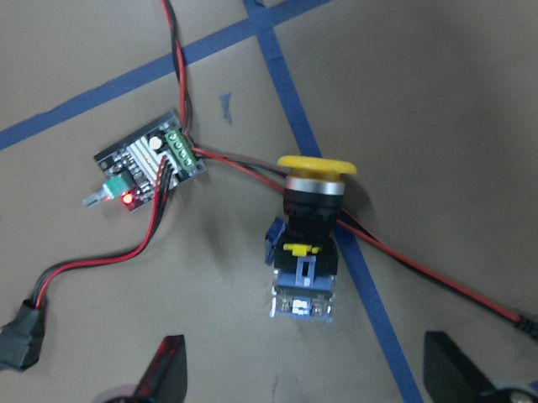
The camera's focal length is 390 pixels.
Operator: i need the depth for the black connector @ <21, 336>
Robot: 21.5 cm
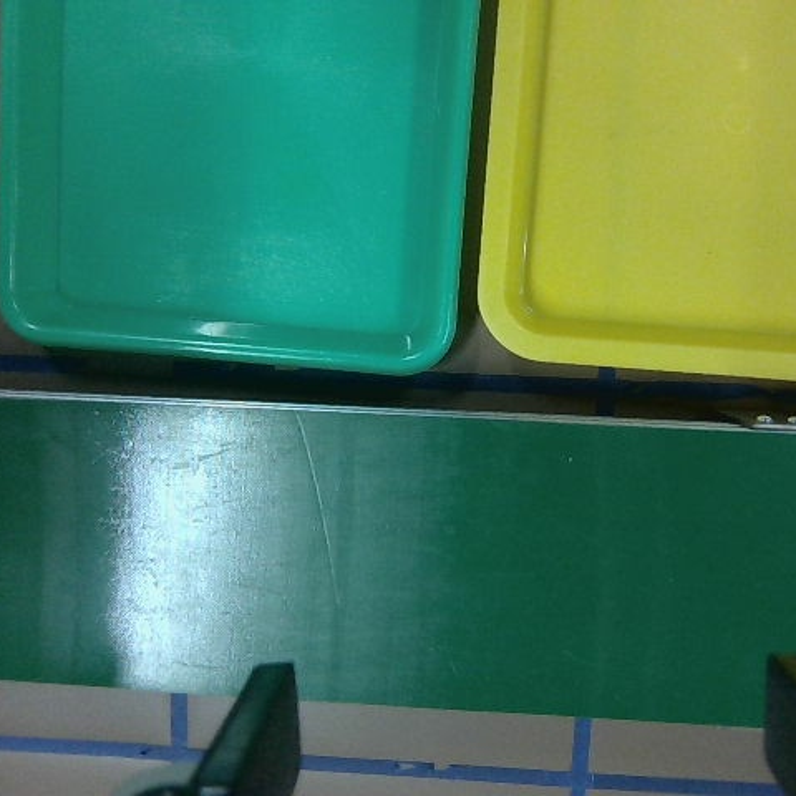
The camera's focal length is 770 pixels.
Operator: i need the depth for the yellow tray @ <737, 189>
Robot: 41.8 cm
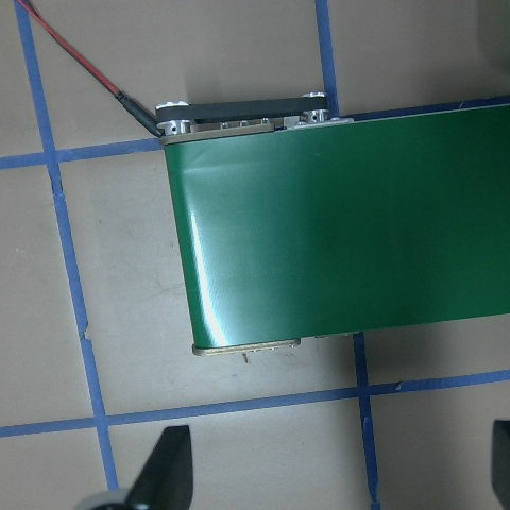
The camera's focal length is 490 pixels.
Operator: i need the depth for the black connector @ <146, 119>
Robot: 40.3 cm
